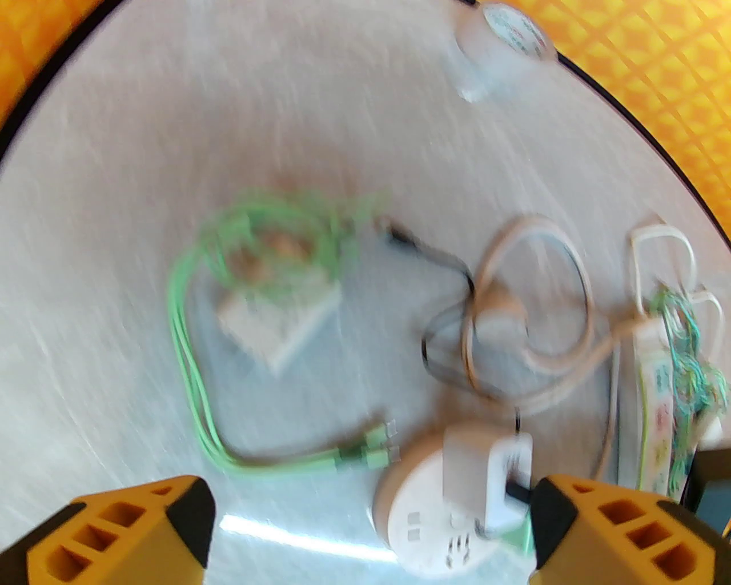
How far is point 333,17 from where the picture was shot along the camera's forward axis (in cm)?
25.7

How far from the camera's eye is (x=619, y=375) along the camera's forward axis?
29.7cm

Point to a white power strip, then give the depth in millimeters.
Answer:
(657, 411), 279 millimeters

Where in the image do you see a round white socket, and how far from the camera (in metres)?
[422, 513], 0.216 metres

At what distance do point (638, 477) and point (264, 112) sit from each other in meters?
0.46

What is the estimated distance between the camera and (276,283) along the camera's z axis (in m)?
0.20

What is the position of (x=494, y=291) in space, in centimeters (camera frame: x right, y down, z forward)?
(9.7, -1.0, 26.7)

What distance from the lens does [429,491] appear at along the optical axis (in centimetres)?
21.9

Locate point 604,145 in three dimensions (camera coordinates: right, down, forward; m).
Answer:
(0.274, -0.179, 0.334)

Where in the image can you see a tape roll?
[503,34]

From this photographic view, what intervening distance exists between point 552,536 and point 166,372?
8.32 inches

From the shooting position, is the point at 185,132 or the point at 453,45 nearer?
the point at 185,132

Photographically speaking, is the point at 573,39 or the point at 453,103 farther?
the point at 573,39

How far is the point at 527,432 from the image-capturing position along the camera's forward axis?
26.8cm

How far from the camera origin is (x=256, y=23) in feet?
0.78

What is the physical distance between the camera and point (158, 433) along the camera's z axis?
7.83 inches

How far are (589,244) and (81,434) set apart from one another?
0.43 meters

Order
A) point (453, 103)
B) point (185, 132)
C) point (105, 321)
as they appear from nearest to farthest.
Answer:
point (105, 321) < point (185, 132) < point (453, 103)

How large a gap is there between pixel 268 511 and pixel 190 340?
0.12 metres

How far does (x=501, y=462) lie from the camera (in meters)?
0.17
